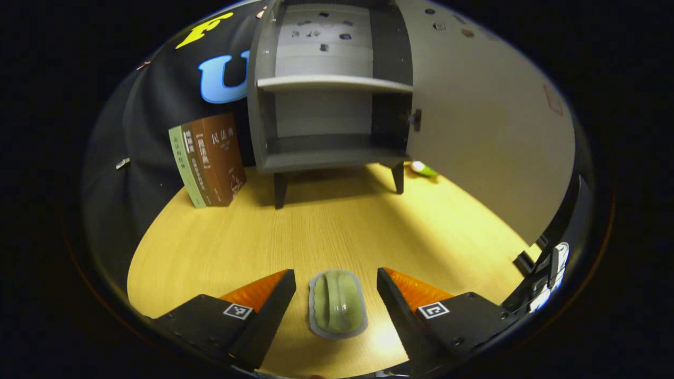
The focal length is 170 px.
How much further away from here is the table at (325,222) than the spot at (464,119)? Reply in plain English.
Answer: Looks like 15.8 cm.
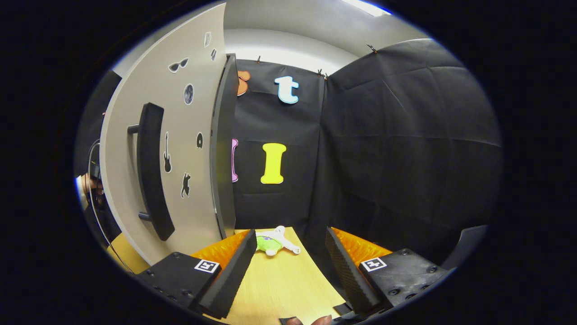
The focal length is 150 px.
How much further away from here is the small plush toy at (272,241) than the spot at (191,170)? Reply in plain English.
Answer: Looks like 30.3 cm.
